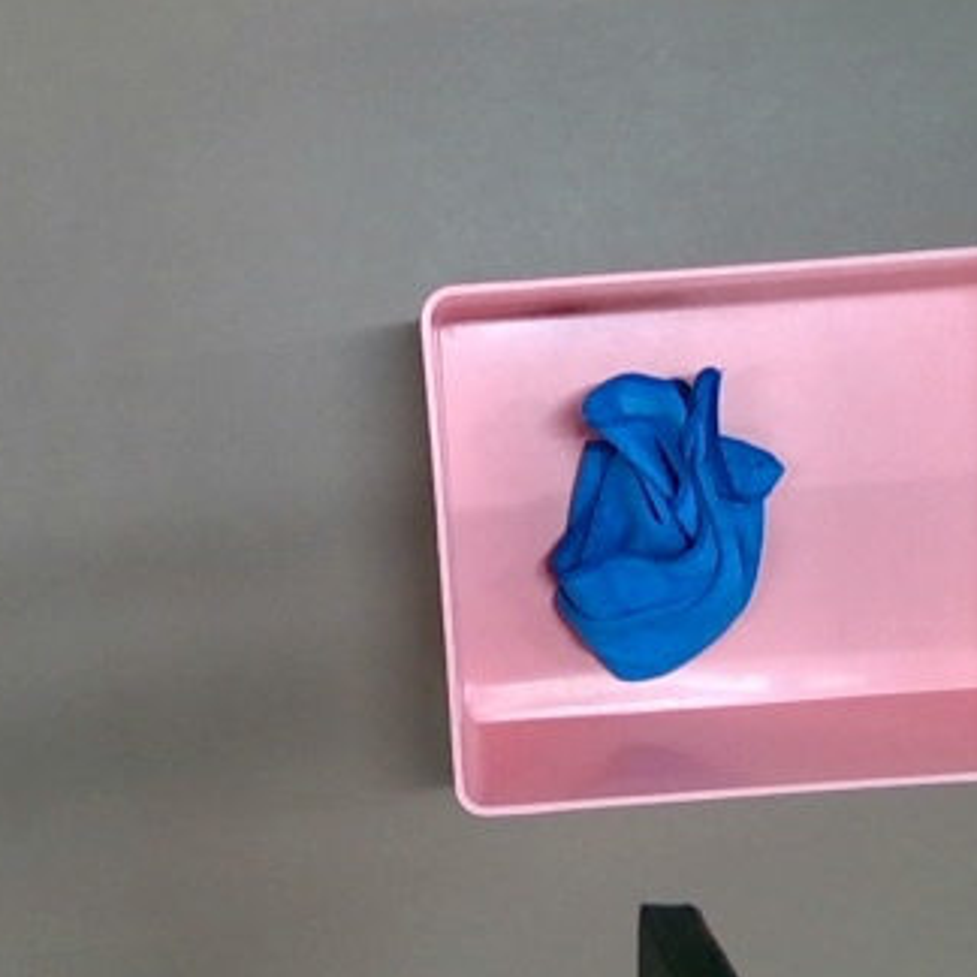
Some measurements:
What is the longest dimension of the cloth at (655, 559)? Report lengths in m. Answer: 0.161 m.
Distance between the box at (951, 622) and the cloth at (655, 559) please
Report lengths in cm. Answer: 17.7 cm.
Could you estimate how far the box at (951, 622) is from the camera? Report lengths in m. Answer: 0.620 m.
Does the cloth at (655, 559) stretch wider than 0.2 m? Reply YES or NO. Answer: NO.
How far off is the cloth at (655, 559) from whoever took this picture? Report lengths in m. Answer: 0.579 m.
